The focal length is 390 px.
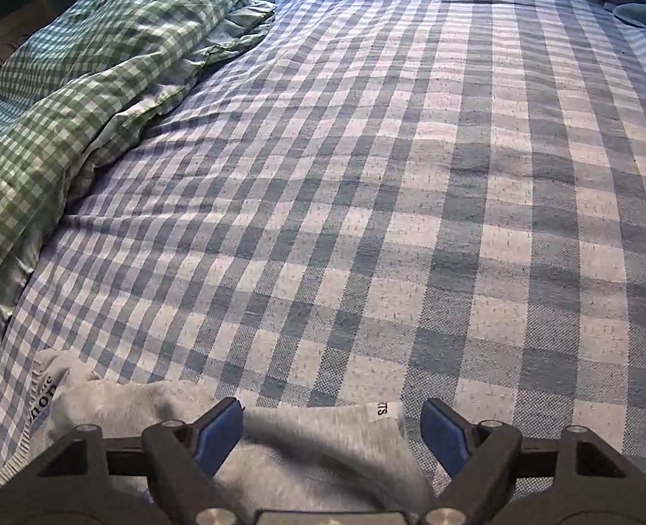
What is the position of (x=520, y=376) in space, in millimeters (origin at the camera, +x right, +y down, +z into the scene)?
(101, 56, 175)

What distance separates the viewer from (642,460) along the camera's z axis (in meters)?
0.129

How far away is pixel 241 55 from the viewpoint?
0.494 meters

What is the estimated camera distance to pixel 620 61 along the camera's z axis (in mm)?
306

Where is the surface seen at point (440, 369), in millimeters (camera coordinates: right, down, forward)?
(61, 54, 190)

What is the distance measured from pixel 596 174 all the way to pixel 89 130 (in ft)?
1.568

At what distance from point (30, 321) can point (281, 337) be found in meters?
0.286

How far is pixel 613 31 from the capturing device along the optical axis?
347 mm

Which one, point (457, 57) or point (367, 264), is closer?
point (367, 264)

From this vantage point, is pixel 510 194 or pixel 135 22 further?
pixel 135 22

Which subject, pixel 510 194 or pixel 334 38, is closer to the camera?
pixel 510 194

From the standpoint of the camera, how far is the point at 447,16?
422 millimetres

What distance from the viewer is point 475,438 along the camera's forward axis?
0.290 feet

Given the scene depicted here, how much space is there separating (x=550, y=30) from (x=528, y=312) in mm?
398

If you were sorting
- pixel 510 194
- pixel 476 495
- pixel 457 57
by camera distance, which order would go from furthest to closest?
pixel 457 57 → pixel 510 194 → pixel 476 495

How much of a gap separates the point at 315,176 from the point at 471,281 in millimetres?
145

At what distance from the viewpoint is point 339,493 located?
0.490ft

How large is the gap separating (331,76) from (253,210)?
19.1 centimetres

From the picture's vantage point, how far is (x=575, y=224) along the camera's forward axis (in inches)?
8.45

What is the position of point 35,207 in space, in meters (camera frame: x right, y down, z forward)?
(-0.310, -0.070, 0.338)

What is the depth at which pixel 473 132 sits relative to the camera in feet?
0.921

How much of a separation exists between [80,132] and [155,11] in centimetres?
18.8

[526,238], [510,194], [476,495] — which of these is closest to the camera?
[476,495]
